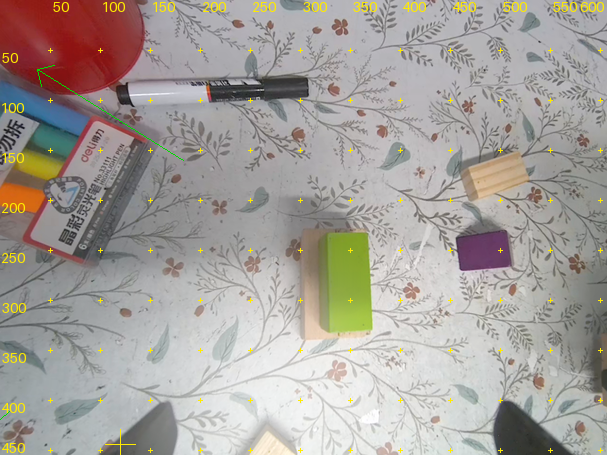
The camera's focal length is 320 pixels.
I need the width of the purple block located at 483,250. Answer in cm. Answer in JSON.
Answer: {"value_cm": 3.0}
